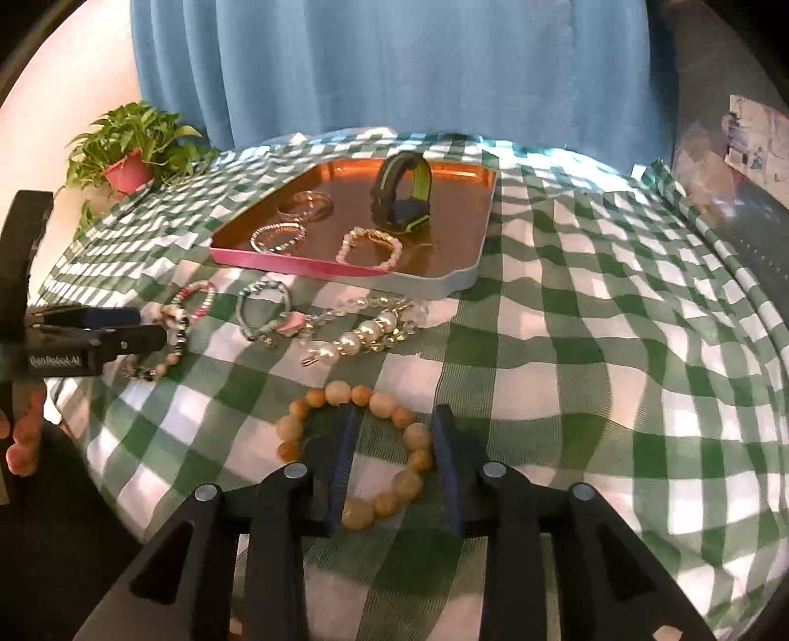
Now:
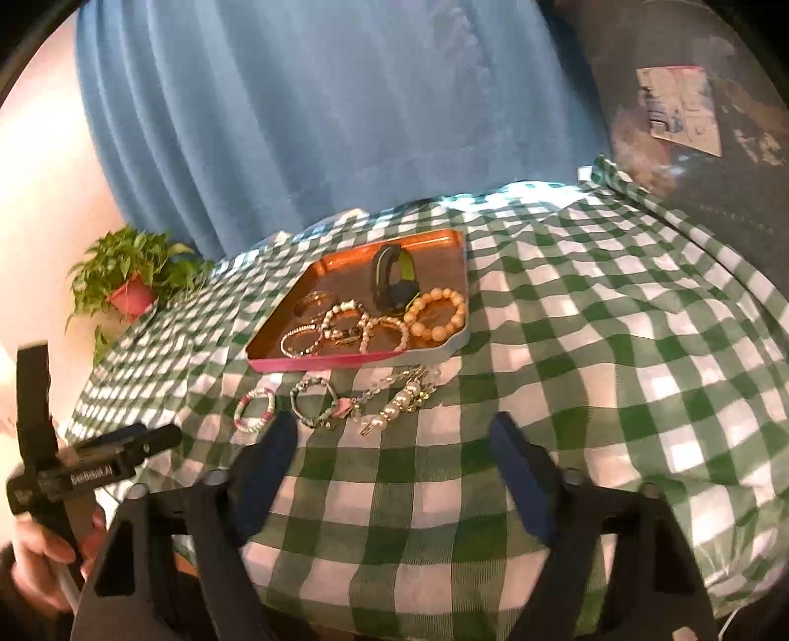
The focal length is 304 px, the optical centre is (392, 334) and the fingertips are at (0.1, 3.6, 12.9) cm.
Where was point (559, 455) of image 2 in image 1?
[556, 474]
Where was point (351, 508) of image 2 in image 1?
[261, 459]
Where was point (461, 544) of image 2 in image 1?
[392, 563]
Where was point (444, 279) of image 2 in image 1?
[460, 212]
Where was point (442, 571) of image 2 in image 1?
[353, 593]
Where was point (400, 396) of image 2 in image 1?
[366, 326]
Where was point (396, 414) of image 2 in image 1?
[355, 349]
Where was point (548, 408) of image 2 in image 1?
[559, 403]
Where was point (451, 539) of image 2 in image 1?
[382, 551]
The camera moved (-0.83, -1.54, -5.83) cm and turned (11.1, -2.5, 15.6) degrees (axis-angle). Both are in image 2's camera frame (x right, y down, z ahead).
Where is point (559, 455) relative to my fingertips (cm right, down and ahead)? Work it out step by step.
Match in image 1: (556, 474)
Lens distortion: significant, but it mostly cancels in the depth
With the camera's turn undone = (556, 474) rotated by (-11.1, 2.5, -15.6) degrees = (637, 497)
Parallax in x = 637 - 559 = 78 px
Pixels from centre = 637 - 392 = 245 px
Depth = (focal length · move right - pixels from centre · move ahead) / parallax = (304 · (-0.83) - 245 · (-5.83)) / 78 = (-252.32 - (-1428.35)) / 78 = 1176.03 / 78 = 15.1 cm
Right of the camera ≈ 9.9 cm
Down from the camera ≈ 7.2 cm
Offset = (right, down, depth) - fingertips = (9.9, 7.2, 15.1) - (0.1, 3.6, 12.9) = (9.8, 3.6, 2.2) cm
Between the fingers? no
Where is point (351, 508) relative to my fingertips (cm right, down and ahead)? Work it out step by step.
Match in image 1: (261, 459)
Lens distortion: too large to triangulate
Depth by eye ≈ 16.9 cm
Right of the camera ≈ -2.6 cm
Down from the camera ≈ 11.1 cm
Offset = (right, down, depth) - fingertips = (-2.6, 11.1, 16.9) - (0.1, 3.6, 12.9) = (-2.7, 7.5, 4.0) cm
Between the fingers? no
